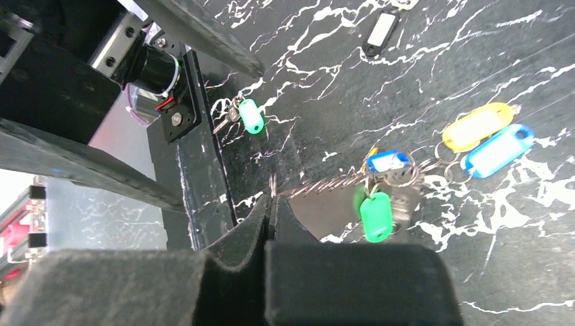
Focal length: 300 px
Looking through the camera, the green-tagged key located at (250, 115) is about 34.9 cm away.
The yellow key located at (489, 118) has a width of 2.2 cm.
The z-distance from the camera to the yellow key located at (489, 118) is 21.7 cm.
